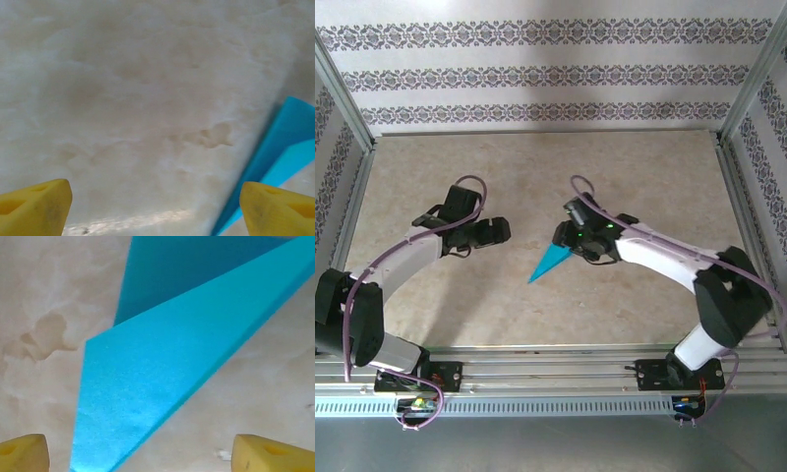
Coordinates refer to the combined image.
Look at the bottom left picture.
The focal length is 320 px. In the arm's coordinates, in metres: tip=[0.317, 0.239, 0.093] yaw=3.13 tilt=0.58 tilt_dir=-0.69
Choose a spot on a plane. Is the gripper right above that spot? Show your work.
Plane: pixel (179, 350)
Spot straight below the gripper: (211, 384)
Offset right in the picture ≈ -0.005 m
Offset up in the picture ≈ 0.022 m
Picture right, in the arm's axes = (cos(yaw), sin(yaw)) = (cos(3.13), sin(3.13)) = (-1.000, 0.012)
Picture up, in the arm's axes = (-sin(yaw), cos(yaw)) = (-0.012, -1.000)
Move = offset right · picture right + offset up · picture up = -0.005 · (-1.000, 0.012) + 0.022 · (-0.012, -1.000) = (0.005, -0.022) m
Target = tip + move = (0.317, 0.239) + (0.005, -0.022) = (0.322, 0.217) m
Length of the move = √(0.005² + (-0.022)²) = 0.023 m
Lined up (within 0.02 m)? 0.023 ≥ 0.02, so no
